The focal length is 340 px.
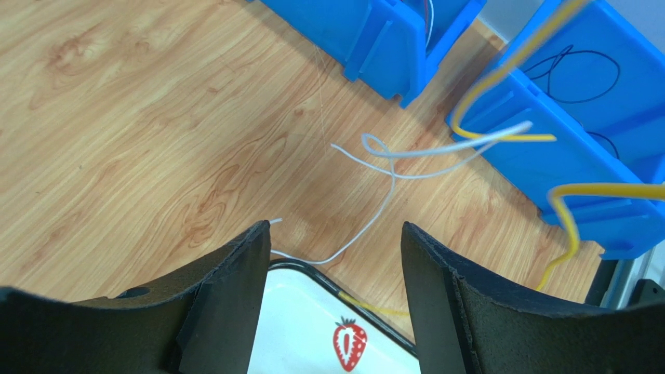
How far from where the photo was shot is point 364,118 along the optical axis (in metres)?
0.35

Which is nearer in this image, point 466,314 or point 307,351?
point 466,314

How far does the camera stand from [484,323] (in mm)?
66

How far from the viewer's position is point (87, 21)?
30.6cm

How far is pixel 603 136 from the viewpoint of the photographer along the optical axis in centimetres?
40.2

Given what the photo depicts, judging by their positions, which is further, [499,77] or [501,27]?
[501,27]

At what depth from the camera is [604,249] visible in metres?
0.39

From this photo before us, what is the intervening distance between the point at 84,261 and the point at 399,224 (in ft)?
0.89

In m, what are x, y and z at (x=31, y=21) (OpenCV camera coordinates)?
(-0.268, -0.148, 0.294)

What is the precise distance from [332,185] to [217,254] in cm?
22.6

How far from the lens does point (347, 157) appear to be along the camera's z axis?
339 mm

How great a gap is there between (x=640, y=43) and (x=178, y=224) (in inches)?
17.96

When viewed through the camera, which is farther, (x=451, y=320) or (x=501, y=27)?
(x=501, y=27)

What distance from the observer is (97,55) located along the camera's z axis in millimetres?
301

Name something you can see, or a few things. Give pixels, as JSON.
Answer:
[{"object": "whitish strand", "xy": [449, 150]}]

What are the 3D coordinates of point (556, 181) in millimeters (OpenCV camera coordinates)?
(215, -8, 328)

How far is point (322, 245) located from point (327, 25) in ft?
0.69

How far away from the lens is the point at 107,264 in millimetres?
266
